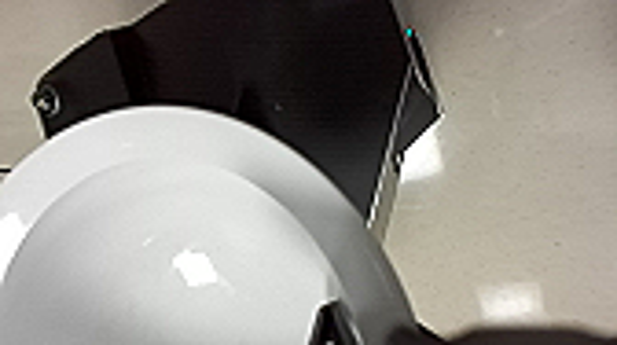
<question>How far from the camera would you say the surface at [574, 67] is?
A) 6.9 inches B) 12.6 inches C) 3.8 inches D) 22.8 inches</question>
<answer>D) 22.8 inches</answer>
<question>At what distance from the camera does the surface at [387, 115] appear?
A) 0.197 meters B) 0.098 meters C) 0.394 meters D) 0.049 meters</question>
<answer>C) 0.394 meters</answer>
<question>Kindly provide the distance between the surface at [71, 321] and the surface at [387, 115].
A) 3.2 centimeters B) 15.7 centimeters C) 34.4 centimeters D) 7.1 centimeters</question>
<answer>C) 34.4 centimeters</answer>
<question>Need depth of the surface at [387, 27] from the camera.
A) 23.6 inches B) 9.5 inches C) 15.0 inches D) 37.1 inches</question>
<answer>C) 15.0 inches</answer>
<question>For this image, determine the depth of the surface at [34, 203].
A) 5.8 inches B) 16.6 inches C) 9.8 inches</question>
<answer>A) 5.8 inches</answer>
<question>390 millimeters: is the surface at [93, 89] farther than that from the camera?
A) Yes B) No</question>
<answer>A) Yes</answer>
